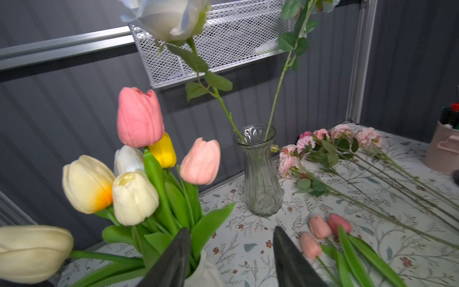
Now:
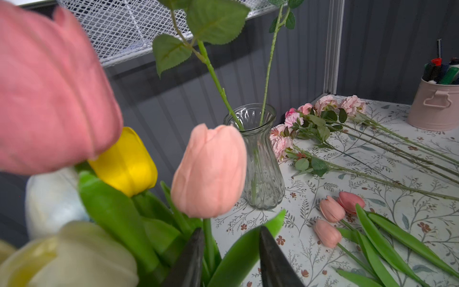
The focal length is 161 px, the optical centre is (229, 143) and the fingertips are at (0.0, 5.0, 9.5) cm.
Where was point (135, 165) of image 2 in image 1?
[165, 153]
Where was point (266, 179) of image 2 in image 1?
[269, 192]
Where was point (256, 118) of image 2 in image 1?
[261, 135]
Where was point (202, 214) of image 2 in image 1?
[189, 180]
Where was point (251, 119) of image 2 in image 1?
[257, 136]
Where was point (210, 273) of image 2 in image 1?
[194, 222]
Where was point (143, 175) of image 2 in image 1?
[168, 159]
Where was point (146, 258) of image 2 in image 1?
[163, 199]
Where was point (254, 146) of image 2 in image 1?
[257, 159]
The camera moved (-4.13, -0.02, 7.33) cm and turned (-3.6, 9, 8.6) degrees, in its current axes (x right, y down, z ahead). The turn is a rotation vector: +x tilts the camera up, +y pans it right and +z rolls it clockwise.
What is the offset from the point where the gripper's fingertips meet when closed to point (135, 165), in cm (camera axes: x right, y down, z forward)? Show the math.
Same point in image 1: (165, 153)
Lens distortion: small, but non-square pixels can throw off triangulation
Estimated depth ≈ 8.8 cm
Right of the camera = (x − centre x) × depth / focal length = (135 − 229) × 8.8 / 161 = -5.1 cm
Down from the camera = (y − centre y) × depth / focal length = (165 − 143) × 8.8 / 161 = 1.2 cm
Offset = (right, down, depth) − fingertips = (-5.1, 1.2, 8.8) − (0.0, 5.0, 9.5) = (-5.1, -3.8, -0.7) cm
Between the fingers? no
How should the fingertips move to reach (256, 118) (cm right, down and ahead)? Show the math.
Same point in image 1: (261, 135)
Lens distortion: small
Without the rotation = (261, 135) rotated by (3.6, -9, -8.6) degrees = (233, 122)
Parallax in x = 233 − 256 = -23 px
Pixels from centre = 233 − 229 = 4 px
Depth = (focal length × move right − pixels from centre × move ahead) / parallax = (161 × (-4.13) − 4 × 7.33) / (-23) = (-664.93 − 29.32) / (-23) = -694.25 / (-23) = 30.2 cm
Right of the camera ≈ 5.0 cm
Down from the camera ≈ -4.4 cm
Offset = (right, down, depth) − fingertips = (5.0, -4.4, 30.2) − (0.0, 5.0, 9.5) = (5.0, -9.4, 20.7) cm
Between the fingers? no
